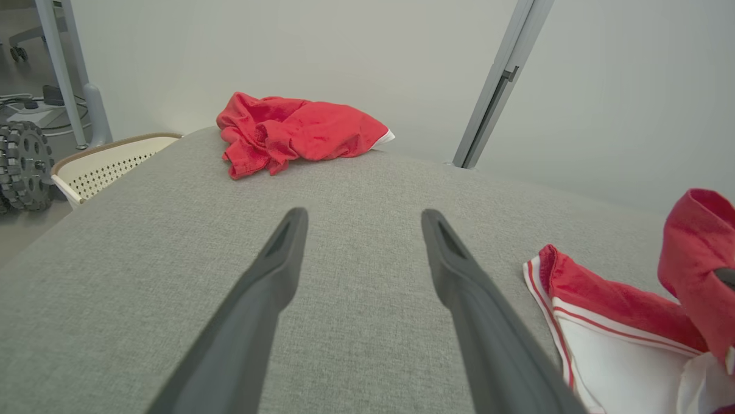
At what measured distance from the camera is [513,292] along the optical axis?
271mm

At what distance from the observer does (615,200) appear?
2.630 feet

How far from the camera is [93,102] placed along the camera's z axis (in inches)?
31.69

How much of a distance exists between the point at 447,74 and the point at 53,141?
1.212 meters

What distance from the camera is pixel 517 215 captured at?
38.1cm

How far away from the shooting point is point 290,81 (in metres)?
0.724

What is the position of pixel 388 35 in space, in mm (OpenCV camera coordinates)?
(46, -379, 640)

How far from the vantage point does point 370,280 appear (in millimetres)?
257

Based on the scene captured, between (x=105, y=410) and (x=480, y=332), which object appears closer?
(x=480, y=332)

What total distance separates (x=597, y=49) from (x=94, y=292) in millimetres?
894

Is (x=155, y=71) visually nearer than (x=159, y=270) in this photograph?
No

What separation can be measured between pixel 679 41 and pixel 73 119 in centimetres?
159.3

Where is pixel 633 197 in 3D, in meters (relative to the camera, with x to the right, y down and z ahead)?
(0.738, -0.025, 0.793)

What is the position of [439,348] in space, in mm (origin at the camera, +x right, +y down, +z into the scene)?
(53, 104, 221)

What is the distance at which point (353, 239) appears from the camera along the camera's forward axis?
0.957 ft

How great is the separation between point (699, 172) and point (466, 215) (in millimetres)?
846

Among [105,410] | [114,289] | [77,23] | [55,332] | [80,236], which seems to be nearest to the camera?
[105,410]

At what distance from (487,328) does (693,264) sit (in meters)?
0.229

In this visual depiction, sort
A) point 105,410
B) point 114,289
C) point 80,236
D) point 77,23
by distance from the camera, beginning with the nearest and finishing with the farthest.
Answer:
point 105,410 → point 114,289 → point 80,236 → point 77,23

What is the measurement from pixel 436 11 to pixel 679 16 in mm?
499

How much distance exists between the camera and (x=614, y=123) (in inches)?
27.10

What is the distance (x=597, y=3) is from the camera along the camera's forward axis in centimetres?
55.8

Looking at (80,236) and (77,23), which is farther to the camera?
(77,23)
